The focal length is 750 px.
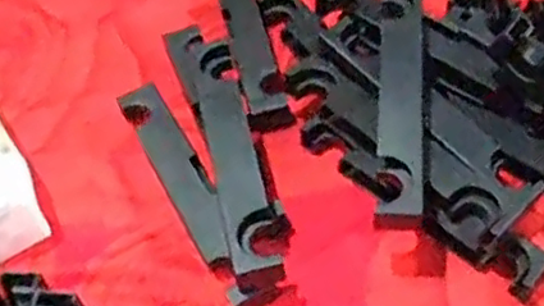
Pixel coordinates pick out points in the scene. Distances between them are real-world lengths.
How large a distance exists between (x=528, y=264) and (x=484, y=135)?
3.80 inches

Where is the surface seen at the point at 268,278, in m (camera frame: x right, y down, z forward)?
(-0.001, 0.076, 0.470)

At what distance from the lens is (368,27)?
1.797 ft

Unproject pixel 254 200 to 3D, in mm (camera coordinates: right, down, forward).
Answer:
(-10, 30, 488)

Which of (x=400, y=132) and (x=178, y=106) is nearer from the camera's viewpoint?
(x=400, y=132)

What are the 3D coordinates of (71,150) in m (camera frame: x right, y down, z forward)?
(-0.145, -0.003, 0.591)

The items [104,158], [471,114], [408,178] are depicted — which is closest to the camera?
[408,178]

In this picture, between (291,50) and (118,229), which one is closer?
(118,229)

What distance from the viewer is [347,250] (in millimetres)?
515

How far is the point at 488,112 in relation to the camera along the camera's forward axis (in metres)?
0.530

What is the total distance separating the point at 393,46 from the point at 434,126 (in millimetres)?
64

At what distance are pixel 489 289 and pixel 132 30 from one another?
37.0cm

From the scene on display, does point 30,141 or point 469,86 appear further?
point 30,141

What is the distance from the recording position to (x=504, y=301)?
479 mm

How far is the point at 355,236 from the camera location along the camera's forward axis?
0.520 metres

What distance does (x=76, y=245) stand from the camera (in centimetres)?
53.9

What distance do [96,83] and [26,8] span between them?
0.391 ft

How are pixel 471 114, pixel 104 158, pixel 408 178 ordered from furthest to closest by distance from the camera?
pixel 104 158, pixel 471 114, pixel 408 178

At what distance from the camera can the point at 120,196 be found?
0.564m

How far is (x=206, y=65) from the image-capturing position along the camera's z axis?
1.857 feet

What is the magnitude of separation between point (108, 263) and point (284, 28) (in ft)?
0.763

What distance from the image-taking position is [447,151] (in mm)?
501

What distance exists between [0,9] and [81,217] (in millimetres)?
242
